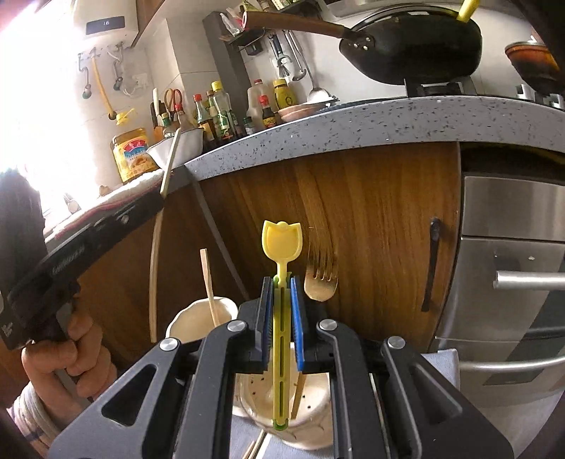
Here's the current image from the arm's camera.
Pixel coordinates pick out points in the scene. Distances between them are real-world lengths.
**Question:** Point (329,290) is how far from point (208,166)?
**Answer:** 296 mm

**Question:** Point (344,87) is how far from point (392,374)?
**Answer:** 848 mm

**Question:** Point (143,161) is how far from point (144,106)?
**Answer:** 342 mm

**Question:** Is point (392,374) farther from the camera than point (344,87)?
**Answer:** No

